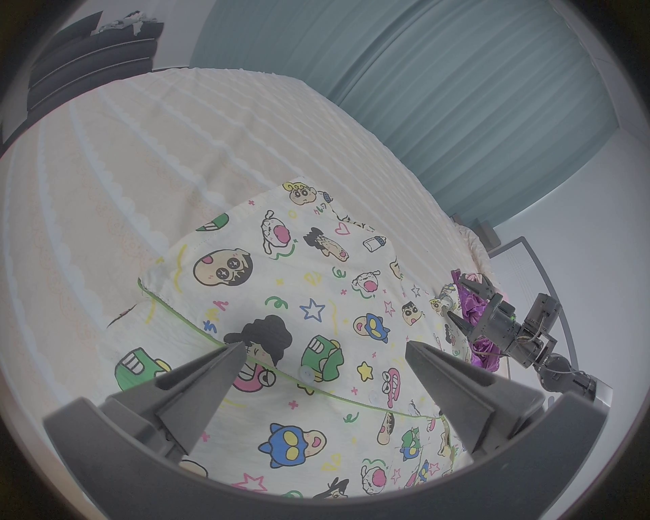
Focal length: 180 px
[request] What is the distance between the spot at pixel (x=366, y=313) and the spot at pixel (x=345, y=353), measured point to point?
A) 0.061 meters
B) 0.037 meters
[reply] A) 0.061 meters
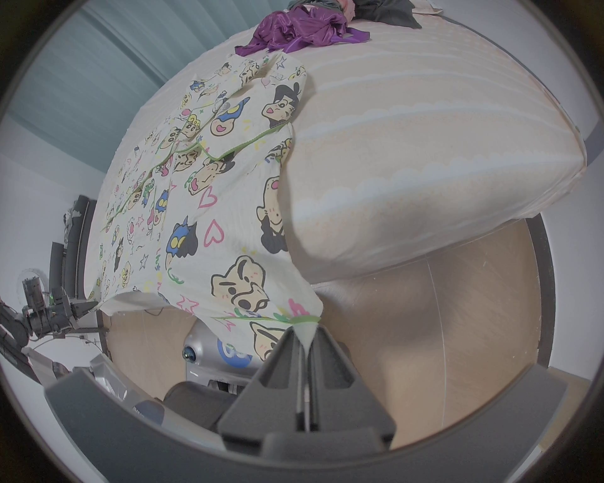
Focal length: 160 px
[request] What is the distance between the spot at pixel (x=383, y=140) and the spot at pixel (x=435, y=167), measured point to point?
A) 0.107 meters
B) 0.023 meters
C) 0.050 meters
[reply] C) 0.050 meters
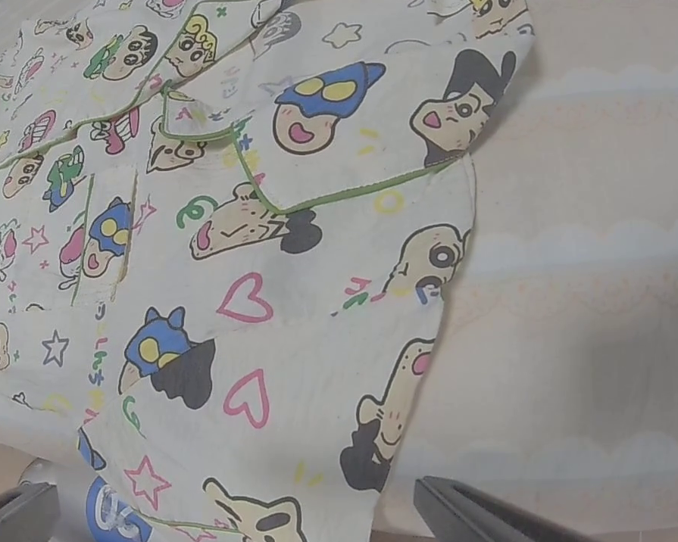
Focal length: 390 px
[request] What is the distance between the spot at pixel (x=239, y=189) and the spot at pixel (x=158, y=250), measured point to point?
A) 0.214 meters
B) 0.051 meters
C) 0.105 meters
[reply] B) 0.051 meters
